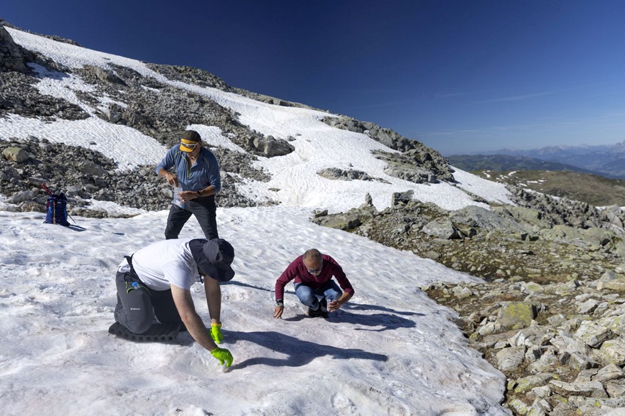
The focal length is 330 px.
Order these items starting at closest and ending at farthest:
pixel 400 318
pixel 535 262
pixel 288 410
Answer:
pixel 288 410, pixel 400 318, pixel 535 262

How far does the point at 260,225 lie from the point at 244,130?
2792 cm

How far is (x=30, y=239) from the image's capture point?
7535 mm

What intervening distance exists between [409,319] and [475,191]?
35.8 metres

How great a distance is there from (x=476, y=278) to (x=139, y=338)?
11.2 metres

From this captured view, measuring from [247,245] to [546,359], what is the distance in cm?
994

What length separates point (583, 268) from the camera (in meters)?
11.5

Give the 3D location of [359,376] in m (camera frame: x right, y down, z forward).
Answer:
(0.62, 2.24, 4.38)

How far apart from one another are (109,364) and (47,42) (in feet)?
214

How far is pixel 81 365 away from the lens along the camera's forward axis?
11.9 ft

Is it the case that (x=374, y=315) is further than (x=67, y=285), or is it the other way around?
(x=374, y=315)

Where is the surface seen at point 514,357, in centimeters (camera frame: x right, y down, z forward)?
(342, 254, 562)

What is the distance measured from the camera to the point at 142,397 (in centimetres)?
319

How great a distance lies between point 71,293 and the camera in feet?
17.9

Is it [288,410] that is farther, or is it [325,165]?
[325,165]

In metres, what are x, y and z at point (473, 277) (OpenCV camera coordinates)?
(5.88, 2.52, 12.10)

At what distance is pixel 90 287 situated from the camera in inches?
230

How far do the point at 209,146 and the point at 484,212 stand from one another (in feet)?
89.3

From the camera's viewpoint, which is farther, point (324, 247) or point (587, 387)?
point (324, 247)

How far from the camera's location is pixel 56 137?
24.8 meters

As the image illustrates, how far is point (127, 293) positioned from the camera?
13.7 ft

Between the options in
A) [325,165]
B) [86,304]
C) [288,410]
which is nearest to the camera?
[288,410]

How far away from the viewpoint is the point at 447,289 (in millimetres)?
10414
